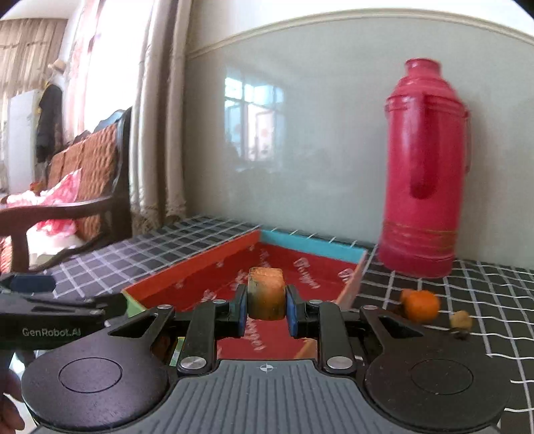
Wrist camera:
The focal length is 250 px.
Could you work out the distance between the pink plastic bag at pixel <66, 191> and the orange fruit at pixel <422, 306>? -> About 1.393 m
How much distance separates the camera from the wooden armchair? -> About 0.747 m
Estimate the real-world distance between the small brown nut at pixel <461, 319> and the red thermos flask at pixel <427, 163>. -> About 0.216 m
